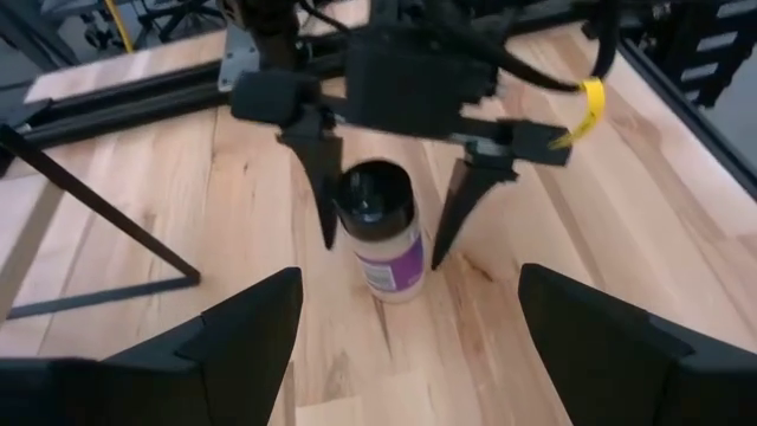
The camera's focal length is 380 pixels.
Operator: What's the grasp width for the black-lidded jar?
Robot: I'd estimate 0.039 metres.
